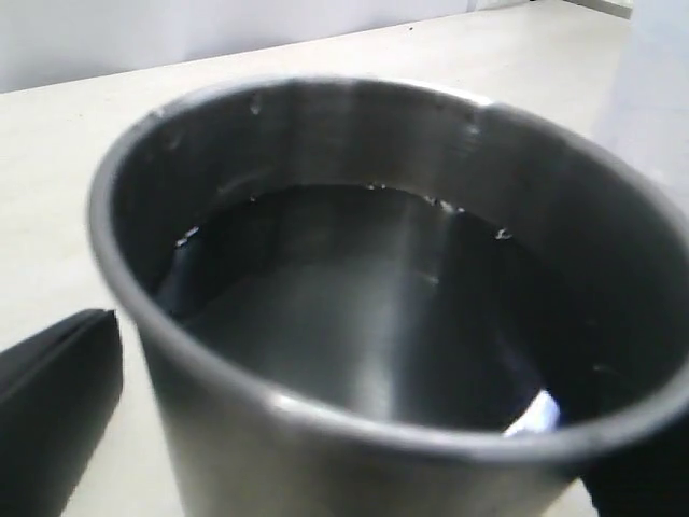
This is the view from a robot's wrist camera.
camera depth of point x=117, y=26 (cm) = 45
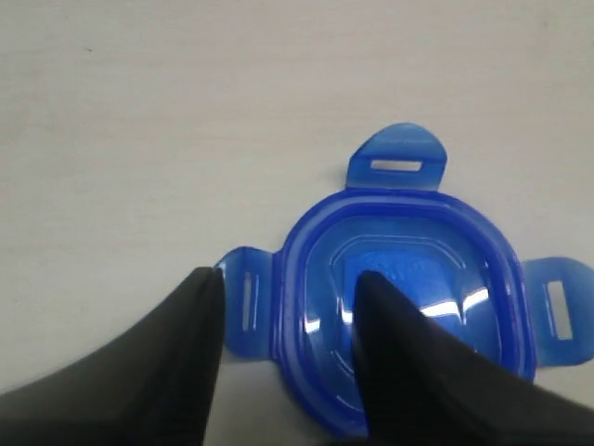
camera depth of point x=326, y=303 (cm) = 13
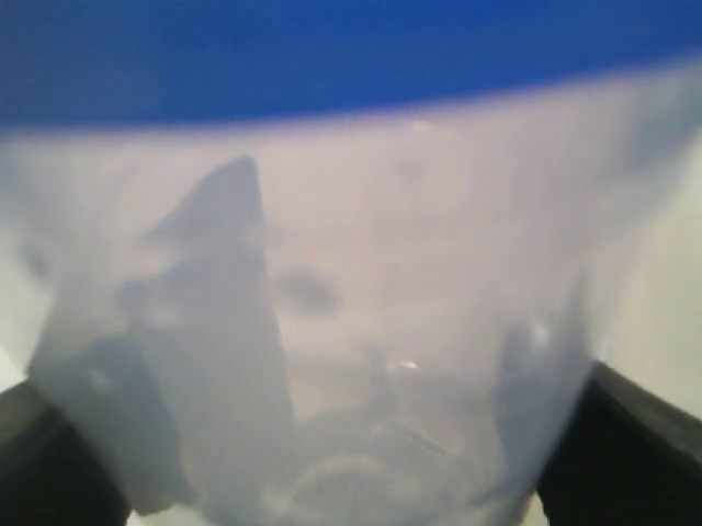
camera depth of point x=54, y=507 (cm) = 5
